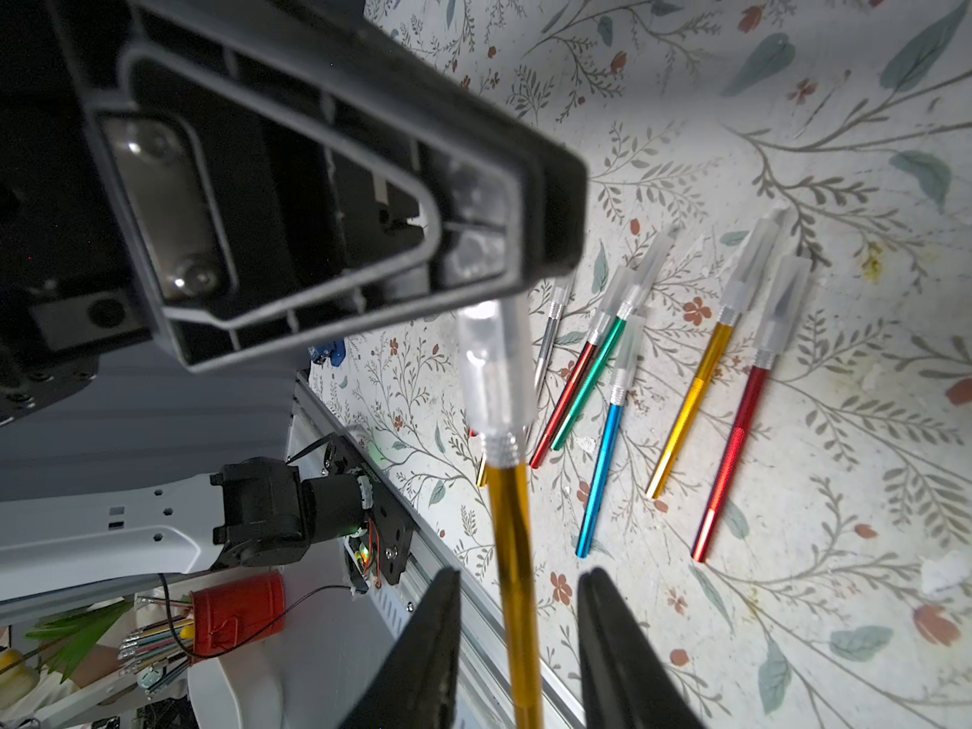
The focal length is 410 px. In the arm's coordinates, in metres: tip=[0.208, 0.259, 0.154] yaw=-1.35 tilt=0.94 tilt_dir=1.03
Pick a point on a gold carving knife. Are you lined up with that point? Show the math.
Gold carving knife: pixel (513, 537)
Spot straight below the gripper: (527, 590)
Error right in the image: about 0.009 m (measured parallel to the ground, though from here the point appears left of the landing spot)
Error up in the image: about 0.015 m
Image right, in the arm's axes = (cos(yaw), sin(yaw)) = (cos(-1.35), sin(-1.35)) = (0.219, -0.976)
Image up, in the arm's axes = (-sin(yaw), cos(yaw)) = (0.976, 0.219)
Move = error right * image right + error up * image up = 0.009 * (0.219, -0.976) + 0.015 * (0.976, 0.219) = (0.017, -0.005) m
New position = tip + move = (0.208, 0.259) + (0.017, -0.005) = (0.225, 0.254) m
Distance to move = sqrt(0.017^2 + (-0.005)^2) = 0.018 m
Lined up (within 0.02 m)? 0.018 < 0.02, so yes
